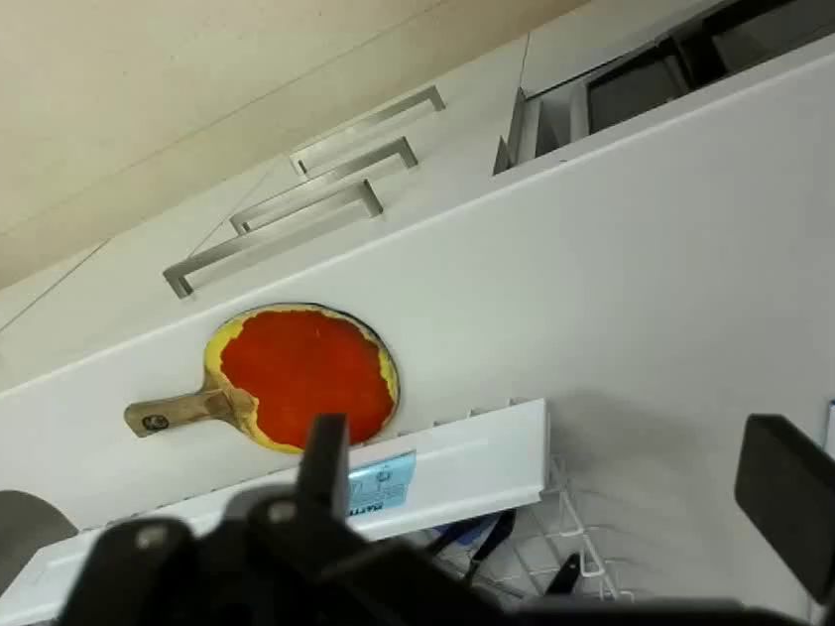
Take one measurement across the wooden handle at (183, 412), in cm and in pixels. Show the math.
Real size ≈ 9.9 cm
Edge pixels: (124, 421), (231, 405)
Size in pixels = √((231 − 124)² + (421 − 405)²) = 108 px
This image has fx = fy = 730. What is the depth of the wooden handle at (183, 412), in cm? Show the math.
Distance = focal length × real size ÷ size in pixels = 730 × 9.9 ÷ 108 = 66.9 cm
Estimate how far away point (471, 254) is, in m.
0.530
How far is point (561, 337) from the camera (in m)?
0.559
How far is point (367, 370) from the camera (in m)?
0.610
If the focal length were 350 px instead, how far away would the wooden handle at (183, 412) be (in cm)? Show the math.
Distance = focal length × real size ÷ size in pixels = 350 × 9.9 ÷ 108 = 32.1 cm
